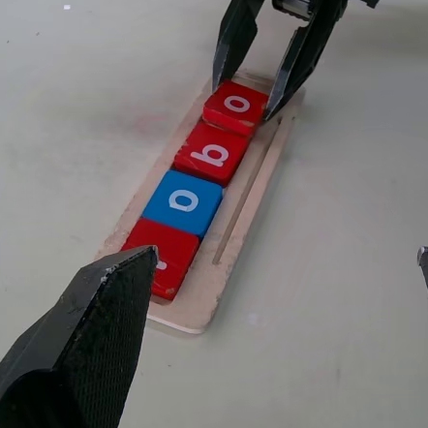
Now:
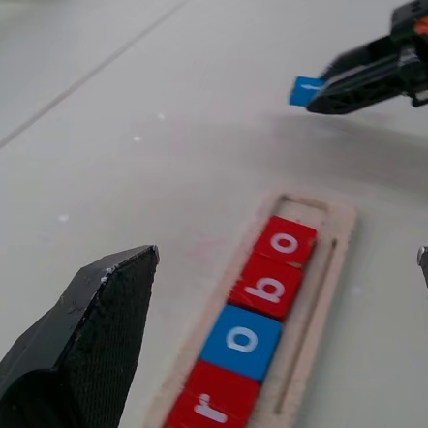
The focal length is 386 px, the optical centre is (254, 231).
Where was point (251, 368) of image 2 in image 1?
[192, 225]
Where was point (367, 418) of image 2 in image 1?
[297, 269]
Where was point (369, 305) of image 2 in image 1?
[307, 176]
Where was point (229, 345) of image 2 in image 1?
[172, 205]
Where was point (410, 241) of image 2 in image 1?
[350, 120]
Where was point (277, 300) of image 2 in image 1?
[221, 164]
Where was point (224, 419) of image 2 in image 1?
[164, 267]
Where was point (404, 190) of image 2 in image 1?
[350, 72]
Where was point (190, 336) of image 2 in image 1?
[132, 198]
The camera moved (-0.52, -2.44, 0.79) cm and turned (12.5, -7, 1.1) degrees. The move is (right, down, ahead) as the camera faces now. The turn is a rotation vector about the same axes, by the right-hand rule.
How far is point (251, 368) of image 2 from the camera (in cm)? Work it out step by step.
Same point in image 1: (192, 225)
Lens distortion: small
With the camera's turn undone = (192, 225) rotated by (-12.5, 7, -1.1) degrees = (240, 311)
Disparity in y = 311 − 368 = -57 px
Pixels from centre = 311 − 231 = 80 px
Depth = (focal length × move down − pixels from centre × move ahead) ÷ disparity = (386 × (-2.44) − 80 × 0.79) ÷ (-57) = (-941.84 − 63.2) ÷ (-57) = -1005.04 ÷ (-57) = 17.6 cm
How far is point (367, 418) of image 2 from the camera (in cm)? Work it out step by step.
Same point in image 1: (297, 269)
Lens distortion: small
With the camera's turn undone = (297, 269) rotated by (-12.5, 7, -1.1) degrees = (351, 358)
Disparity in y = 358 − 418 = -60 px
Pixels from centre = 358 − 231 = 127 px
Depth = (focal length × move down − pixels from centre × move ahead) ÷ disparity = (386 × (-2.44) − 127 × 0.79) ÷ (-60) = (-941.84 − 100.33) ÷ (-60) = -1042.17 ÷ (-60) = 17.4 cm
